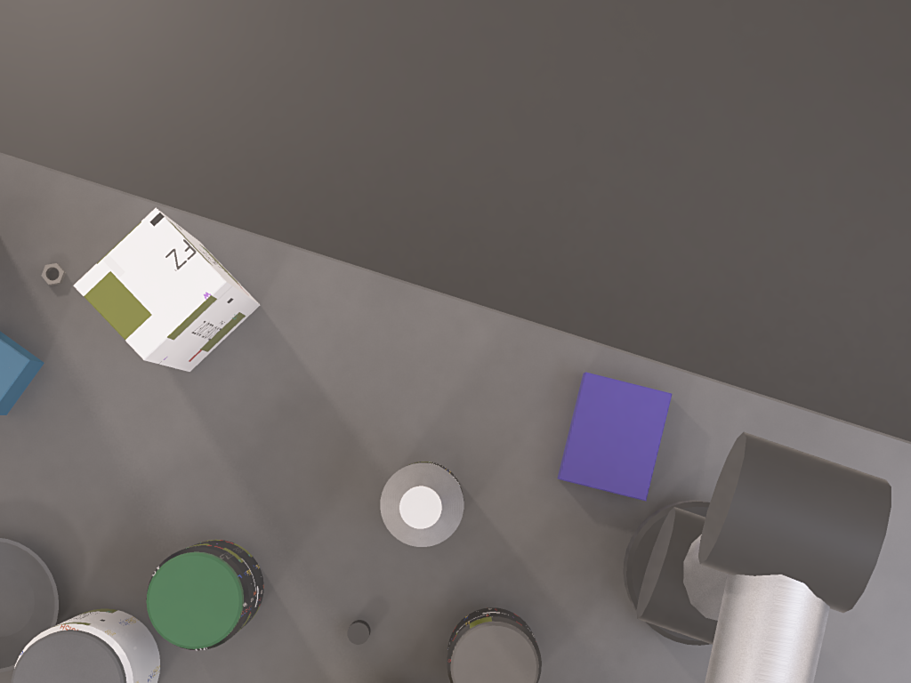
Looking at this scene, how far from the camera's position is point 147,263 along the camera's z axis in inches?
49.69

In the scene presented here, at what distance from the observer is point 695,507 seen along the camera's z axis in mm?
1434

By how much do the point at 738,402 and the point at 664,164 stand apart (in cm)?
87.4

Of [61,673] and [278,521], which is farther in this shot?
[278,521]

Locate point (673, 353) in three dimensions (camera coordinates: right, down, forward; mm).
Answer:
(275, 15, 2290)

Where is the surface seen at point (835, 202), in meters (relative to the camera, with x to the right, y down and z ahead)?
(0.481, -0.176, 2.300)

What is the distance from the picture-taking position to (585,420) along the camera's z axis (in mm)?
1443

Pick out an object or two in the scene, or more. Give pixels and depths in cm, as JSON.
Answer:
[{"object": "nut", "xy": [48, 269], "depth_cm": 147.5}, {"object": "box", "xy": [166, 293], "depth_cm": 126.1}]

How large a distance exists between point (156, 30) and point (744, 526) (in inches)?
56.61

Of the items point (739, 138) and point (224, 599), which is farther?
point (739, 138)

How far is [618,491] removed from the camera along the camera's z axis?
4.725ft

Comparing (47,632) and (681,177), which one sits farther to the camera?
(681,177)

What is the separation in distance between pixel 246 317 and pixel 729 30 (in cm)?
105.2

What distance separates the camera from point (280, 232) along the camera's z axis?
7.542ft

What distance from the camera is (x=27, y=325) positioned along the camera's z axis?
4.846 feet

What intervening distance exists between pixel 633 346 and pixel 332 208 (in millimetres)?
418

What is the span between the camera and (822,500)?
1.089 meters

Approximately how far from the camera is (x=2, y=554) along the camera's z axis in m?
1.455
